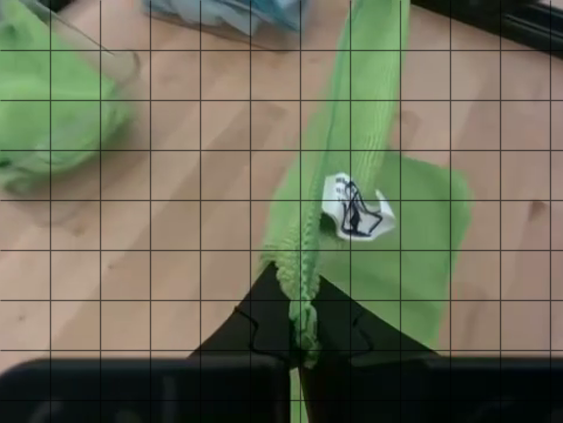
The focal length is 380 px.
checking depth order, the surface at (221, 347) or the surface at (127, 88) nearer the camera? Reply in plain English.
It's the surface at (221, 347).
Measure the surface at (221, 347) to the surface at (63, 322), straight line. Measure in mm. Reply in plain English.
About 311 millimetres, straight-line.
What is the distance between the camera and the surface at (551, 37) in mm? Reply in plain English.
I'd say 539 millimetres.
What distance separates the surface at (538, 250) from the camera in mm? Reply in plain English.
Roughly 395 millimetres.
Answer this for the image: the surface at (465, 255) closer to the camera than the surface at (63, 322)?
No
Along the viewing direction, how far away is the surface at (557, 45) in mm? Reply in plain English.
It's 537 millimetres away.
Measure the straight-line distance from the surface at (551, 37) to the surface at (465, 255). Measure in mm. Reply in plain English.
About 370 millimetres apart.
